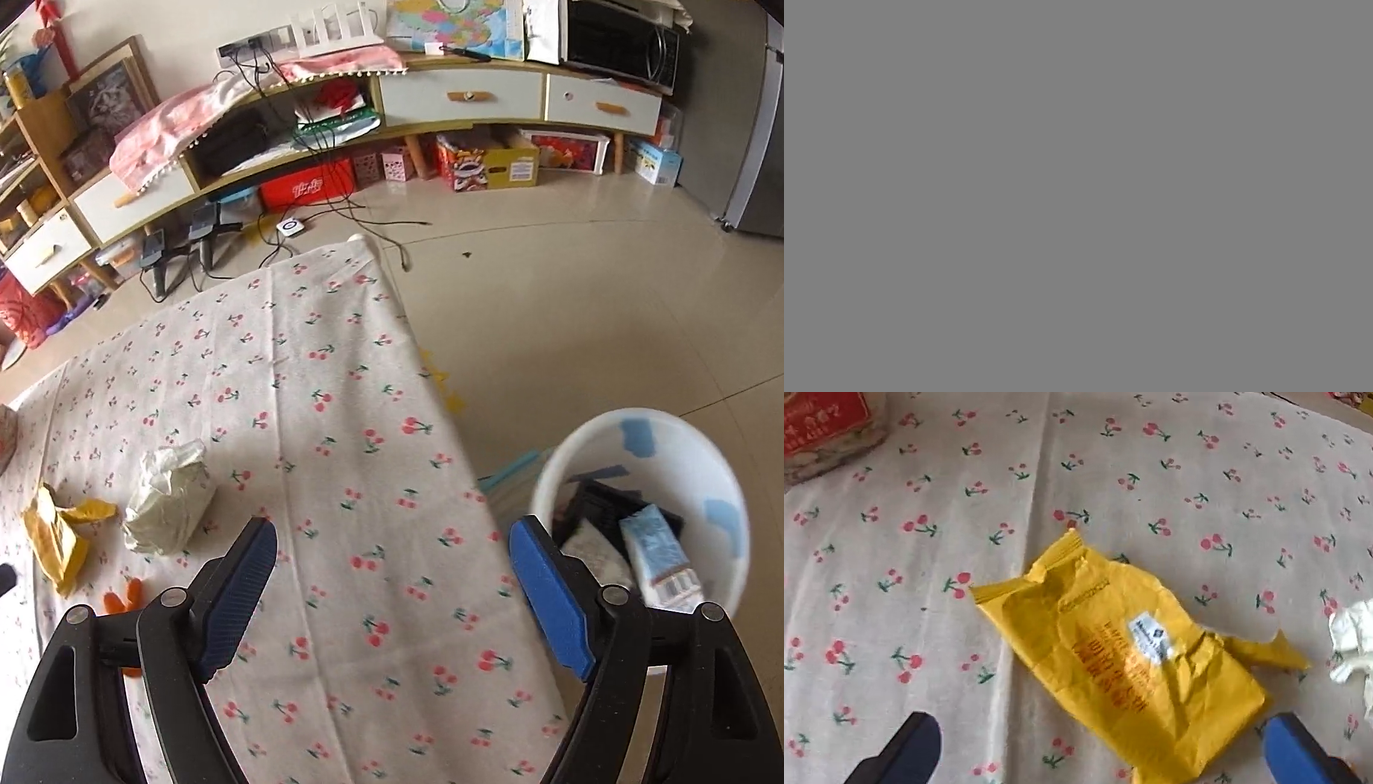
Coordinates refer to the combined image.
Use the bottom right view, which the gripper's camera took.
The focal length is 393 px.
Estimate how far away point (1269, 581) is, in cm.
20.1
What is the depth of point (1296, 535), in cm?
21.5
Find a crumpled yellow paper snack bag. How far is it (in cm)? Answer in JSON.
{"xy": [1143, 666], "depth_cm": 15.8}
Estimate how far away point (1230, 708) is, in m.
0.154
